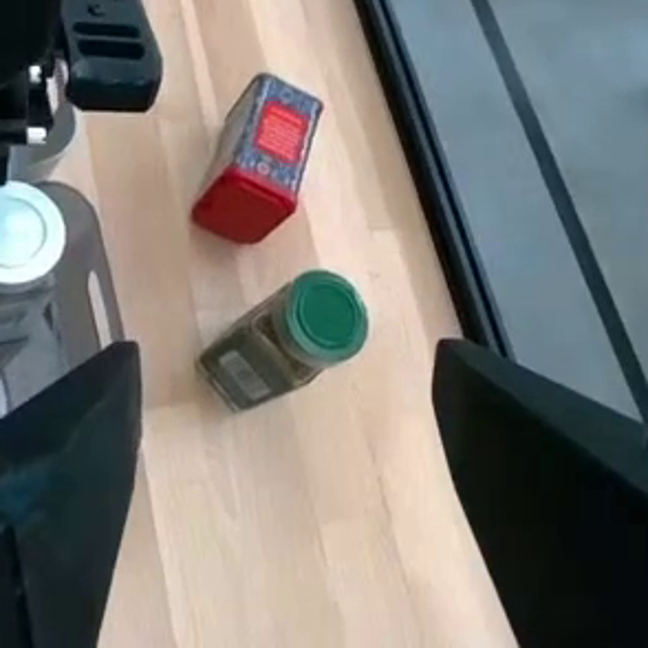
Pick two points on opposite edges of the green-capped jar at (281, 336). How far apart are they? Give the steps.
Real size ≈ 4.4 cm
Edge pixels: (260, 303), (311, 380)
Apparent size = √((311 - 260)² + (380 - 303)²) = 92 px
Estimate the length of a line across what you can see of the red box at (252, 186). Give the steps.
Real size ≈ 10.3 cm
Edge pixels: (231, 242), (292, 83)
Apparent size = √((292 - 231)² + (242 - 83)²) = 170 px
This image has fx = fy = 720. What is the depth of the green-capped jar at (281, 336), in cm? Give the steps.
Distance = focal length × real size / apparent size = 720 × 4.4 / 92 = 34.4 cm
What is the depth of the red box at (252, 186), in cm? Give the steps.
Distance = focal length × real size / apparent size = 720 × 10.3 / 170 = 43.6 cm
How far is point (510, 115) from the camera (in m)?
1.919
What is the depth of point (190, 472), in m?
0.394
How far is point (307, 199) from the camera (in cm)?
49.4
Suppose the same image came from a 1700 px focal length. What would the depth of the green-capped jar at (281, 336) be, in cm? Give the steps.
Distance = focal length × real size / apparent size = 1700 × 4.4 / 92 = 81.3 cm
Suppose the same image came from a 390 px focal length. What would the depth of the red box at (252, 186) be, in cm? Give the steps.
Distance = focal length × real size / apparent size = 390 × 10.3 / 170 = 23.6 cm
